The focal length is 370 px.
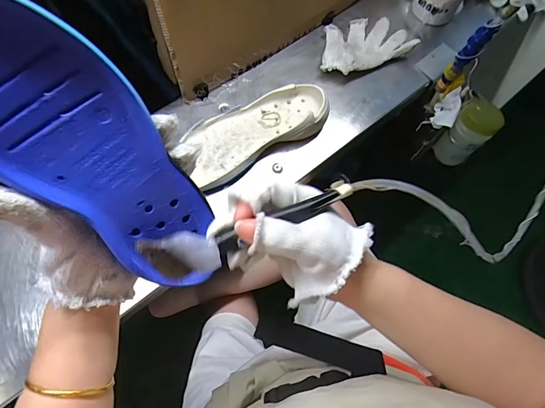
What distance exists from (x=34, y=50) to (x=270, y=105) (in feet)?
1.386

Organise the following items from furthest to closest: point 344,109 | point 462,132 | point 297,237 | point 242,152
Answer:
point 462,132 → point 344,109 → point 242,152 → point 297,237

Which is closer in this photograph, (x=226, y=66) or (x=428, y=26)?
(x=226, y=66)

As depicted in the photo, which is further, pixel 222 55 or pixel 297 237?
pixel 222 55

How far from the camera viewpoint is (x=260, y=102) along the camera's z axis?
1.948 feet

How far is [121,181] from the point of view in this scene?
25.2cm

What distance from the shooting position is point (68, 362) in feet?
0.880

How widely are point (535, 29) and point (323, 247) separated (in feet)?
2.981

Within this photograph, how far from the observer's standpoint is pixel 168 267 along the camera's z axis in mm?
263

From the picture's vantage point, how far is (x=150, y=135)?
0.252 meters

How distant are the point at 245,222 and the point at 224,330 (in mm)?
432

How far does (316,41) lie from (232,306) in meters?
0.522

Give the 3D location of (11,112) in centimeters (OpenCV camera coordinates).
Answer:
(-14.5, -5.1, 20.4)

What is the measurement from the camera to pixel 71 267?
0.248 m

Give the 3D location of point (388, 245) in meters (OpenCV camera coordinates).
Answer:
(0.410, 0.145, 1.304)

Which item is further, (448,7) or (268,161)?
(448,7)

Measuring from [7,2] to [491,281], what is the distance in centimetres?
160.0

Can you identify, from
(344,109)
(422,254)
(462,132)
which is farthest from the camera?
(422,254)

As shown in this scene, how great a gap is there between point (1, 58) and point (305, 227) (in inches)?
8.11

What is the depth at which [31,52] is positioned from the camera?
7.92 inches

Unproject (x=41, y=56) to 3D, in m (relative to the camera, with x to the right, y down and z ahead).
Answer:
(-0.128, -0.082, 0.205)

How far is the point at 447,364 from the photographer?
0.293m

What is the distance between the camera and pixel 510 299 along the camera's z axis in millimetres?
1399
